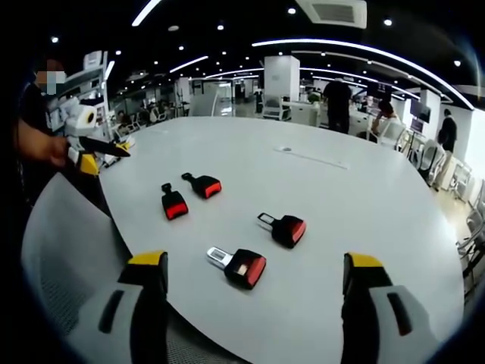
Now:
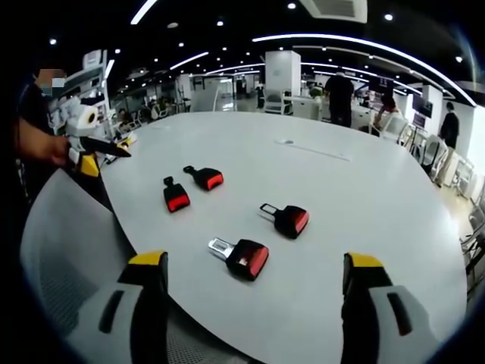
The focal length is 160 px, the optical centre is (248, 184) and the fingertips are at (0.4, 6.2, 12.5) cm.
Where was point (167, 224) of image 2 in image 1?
[165, 232]
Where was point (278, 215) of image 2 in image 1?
[275, 225]
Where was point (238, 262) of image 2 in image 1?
[236, 271]
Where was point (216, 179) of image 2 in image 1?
[214, 187]
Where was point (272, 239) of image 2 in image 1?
[269, 248]
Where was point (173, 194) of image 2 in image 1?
[172, 201]
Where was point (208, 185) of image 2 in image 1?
[206, 193]
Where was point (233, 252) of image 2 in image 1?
[231, 261]
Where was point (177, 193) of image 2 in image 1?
[175, 201]
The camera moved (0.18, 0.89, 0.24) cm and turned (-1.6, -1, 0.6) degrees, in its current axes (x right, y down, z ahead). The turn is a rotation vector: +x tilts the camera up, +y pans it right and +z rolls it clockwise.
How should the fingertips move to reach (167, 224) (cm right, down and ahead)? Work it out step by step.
Same point in image 1: (165, 232)
Lens distortion: too large to triangulate
Estimated depth ≈ 27.7 cm
Right of the camera ≈ -16.0 cm
Down from the camera ≈ 7.8 cm
From the fingertips = (right, down, depth) − fingertips = (-16.0, 7.8, 27.7) − (0.4, 6.2, 12.5) = (-16.4, 1.6, 15.2) cm
Between the fingers? no
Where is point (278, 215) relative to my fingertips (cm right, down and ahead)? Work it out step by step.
Same point in image 1: (275, 225)
Lens distortion: small
With the camera's turn undone = (275, 225) rotated by (1.6, 1, -0.6) degrees = (278, 220)
Disparity in y = 220 − 215 = 5 px, too small to triangulate
Estimated depth ≈ 26.6 cm
Right of the camera = (x − centre x) × depth / focal length = (278 − 248) × 26.6 / 160 = 5.0 cm
Down from the camera = (y − centre y) × depth / focal length = (215 − 184) × 26.6 / 160 = 5.2 cm
From the fingertips = (right, down, depth) − fingertips = (5.0, 5.2, 26.6) − (0.4, 6.2, 12.5) = (4.6, -1.0, 14.1) cm
Between the fingers? no
